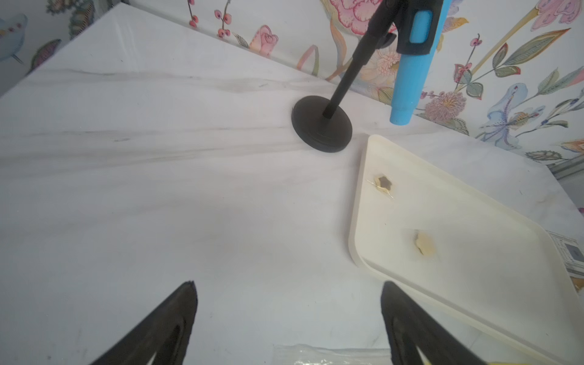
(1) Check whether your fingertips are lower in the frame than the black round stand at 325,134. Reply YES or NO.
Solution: YES
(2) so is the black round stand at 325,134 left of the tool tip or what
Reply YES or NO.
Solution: NO
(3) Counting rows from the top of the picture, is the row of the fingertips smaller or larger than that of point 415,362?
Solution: smaller
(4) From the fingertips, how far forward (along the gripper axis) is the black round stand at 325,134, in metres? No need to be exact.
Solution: 0.26
